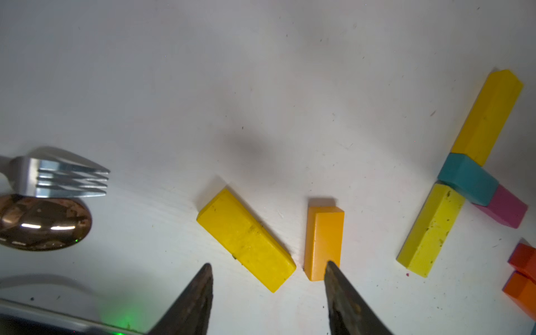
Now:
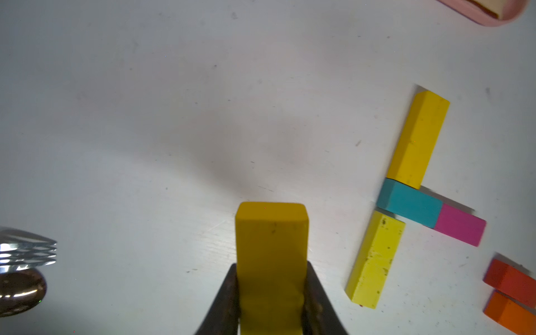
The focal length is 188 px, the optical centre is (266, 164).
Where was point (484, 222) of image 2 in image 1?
[526, 206]
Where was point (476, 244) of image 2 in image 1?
[516, 227]
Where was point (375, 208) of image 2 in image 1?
[437, 181]
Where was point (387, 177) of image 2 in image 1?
[452, 152]
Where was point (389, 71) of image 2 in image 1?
[472, 44]
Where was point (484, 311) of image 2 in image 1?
[503, 289]
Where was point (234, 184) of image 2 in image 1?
[312, 135]
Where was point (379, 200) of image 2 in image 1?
[443, 174]
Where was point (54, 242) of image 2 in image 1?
[106, 170]
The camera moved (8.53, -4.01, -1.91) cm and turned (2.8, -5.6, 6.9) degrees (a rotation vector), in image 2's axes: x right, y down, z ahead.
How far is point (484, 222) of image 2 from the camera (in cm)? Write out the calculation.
Match in image 1: (526, 206)
Lens distortion: small
With the camera's turn undone = (526, 206) rotated by (-2.8, 5.6, -6.9) degrees = (596, 185)
Parallax in x = 596 - 484 = 112 px
Pixels from centre = 596 - 266 = 330 px
Depth = (focal length · move right - pixels from centre · move ahead) / parallax = (188 · 8.53 - 330 · (-1.91)) / 112 = (1603.64 - (-630.3)) / 112 = 2233.94 / 112 = 19.9 cm
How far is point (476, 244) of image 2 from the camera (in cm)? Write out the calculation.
Match in image 1: (516, 227)
Lens distortion: small
With the camera's turn undone = (516, 227) rotated by (-2.8, 5.6, -6.9) degrees = (587, 211)
Parallax in x = 587 - 476 = 111 px
Pixels from centre = 587 - 266 = 321 px
Depth = (focal length · move right - pixels from centre · move ahead) / parallax = (188 · 8.53 - 321 · (-1.91)) / 111 = (1603.64 - (-613.11)) / 111 = 2216.75 / 111 = 20.0 cm
